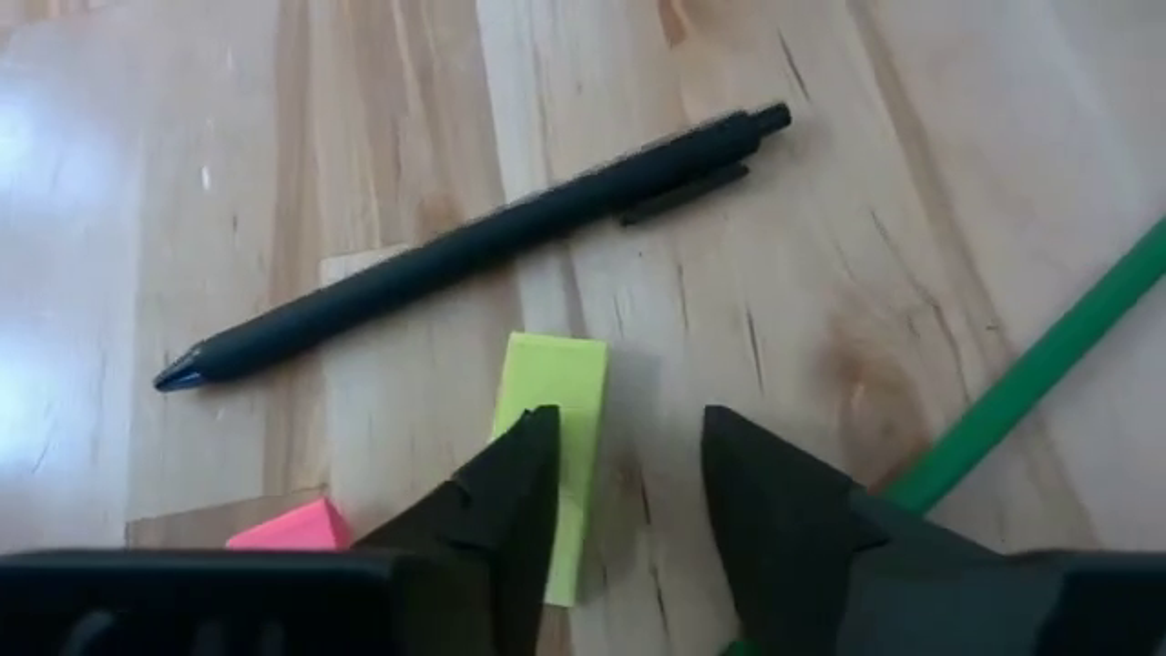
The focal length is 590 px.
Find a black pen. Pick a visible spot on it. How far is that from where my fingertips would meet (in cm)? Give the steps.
Where the fingertips would meet: at (641, 436), depth: about 11.0 cm
Black pen: at (478, 237), depth: about 12.4 cm
Ahead = object depth - fingertip depth = 12.4 - 11.0 = 1.4 cm
Right of the fingertips: about -3.3 cm
Down from the fingertips: about -3.9 cm
Total distance = sqrt(ahead^2 + right^2 + down^2) = sqrt(1.4^2 + (-3.3)^2 + (-3.9)^2) = 5.3 cm
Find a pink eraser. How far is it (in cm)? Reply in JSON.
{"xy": [292, 531], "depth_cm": 11.2}
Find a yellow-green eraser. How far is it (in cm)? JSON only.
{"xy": [563, 374], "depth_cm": 11.2}
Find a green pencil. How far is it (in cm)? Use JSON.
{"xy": [1044, 370], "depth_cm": 11.1}
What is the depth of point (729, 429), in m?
0.094
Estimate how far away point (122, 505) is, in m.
0.123
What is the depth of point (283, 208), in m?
0.139
